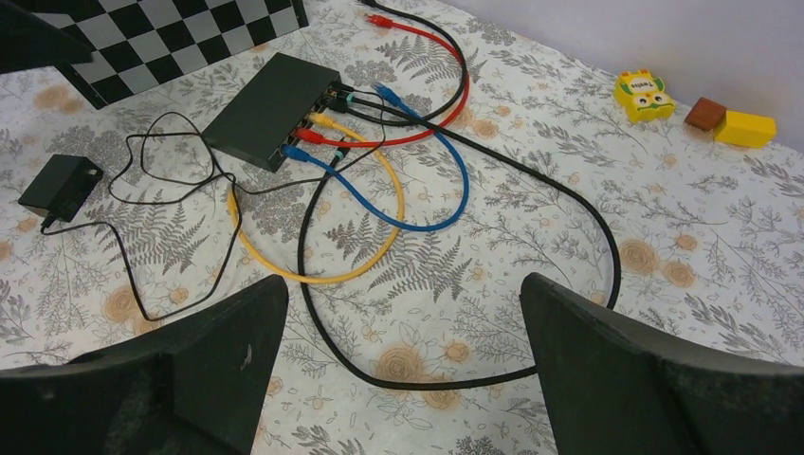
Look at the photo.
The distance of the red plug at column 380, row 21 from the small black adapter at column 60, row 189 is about 0.460 m.
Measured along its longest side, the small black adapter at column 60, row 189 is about 0.077 m.
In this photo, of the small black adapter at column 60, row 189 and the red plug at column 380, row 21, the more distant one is the red plug.
